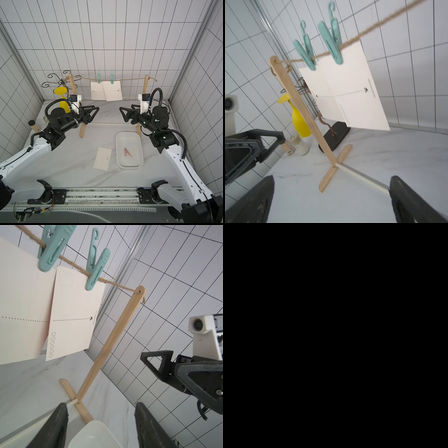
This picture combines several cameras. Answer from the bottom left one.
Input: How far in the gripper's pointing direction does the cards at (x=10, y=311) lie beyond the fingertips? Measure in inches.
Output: 3.0 inches.
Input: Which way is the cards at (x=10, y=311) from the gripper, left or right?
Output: Confirmed: left.
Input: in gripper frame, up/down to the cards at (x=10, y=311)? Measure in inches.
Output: You need 1.9 inches up.
